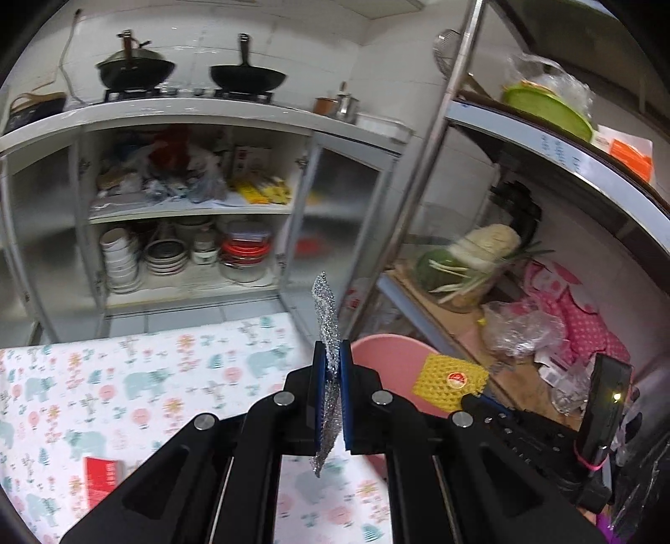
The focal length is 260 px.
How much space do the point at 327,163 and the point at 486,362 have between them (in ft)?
2.212

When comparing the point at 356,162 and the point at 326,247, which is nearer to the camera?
the point at 356,162

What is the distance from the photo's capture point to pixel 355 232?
25.25 inches

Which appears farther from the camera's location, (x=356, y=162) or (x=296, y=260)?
(x=296, y=260)

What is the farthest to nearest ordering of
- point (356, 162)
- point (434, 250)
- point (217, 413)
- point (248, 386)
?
point (356, 162) → point (434, 250) → point (248, 386) → point (217, 413)

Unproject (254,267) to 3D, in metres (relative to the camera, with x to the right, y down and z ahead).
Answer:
(-0.324, -0.071, 1.043)

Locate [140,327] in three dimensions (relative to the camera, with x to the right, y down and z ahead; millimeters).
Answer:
(-739, 168, 783)

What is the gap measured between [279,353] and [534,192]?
2.490 ft

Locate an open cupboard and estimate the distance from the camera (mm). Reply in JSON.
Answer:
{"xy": [188, 234], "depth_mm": 1038}

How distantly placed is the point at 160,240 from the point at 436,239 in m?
1.127

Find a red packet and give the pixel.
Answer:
(102, 475)

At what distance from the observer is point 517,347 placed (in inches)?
13.68

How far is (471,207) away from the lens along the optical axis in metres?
0.735

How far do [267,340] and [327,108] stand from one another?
3.621 ft

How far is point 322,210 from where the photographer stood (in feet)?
2.532

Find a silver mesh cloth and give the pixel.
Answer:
(326, 318)

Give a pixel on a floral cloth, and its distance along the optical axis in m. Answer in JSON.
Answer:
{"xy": [125, 376], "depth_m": 0.226}

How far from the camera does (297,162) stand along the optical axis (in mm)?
845

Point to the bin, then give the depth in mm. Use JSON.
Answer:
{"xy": [389, 355], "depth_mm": 430}

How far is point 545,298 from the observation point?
450 mm

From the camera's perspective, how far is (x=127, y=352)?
24.6 cm

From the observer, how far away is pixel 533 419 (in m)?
0.168
